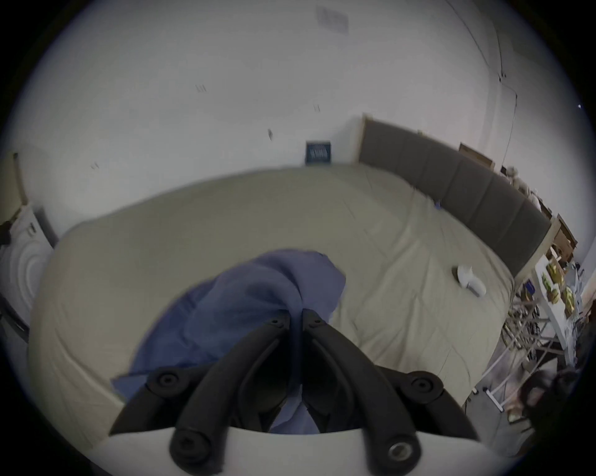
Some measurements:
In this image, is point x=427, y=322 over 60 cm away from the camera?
no
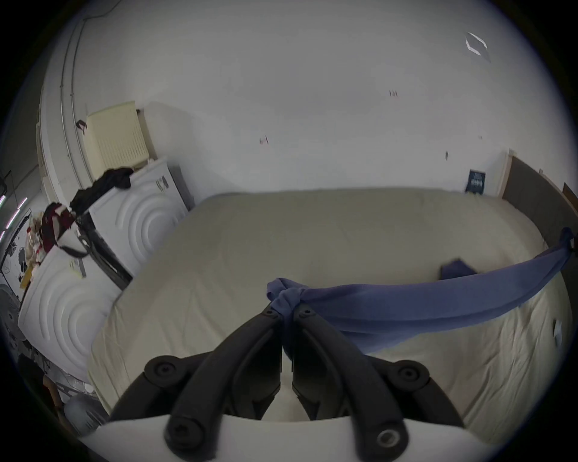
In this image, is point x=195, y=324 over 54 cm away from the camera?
no
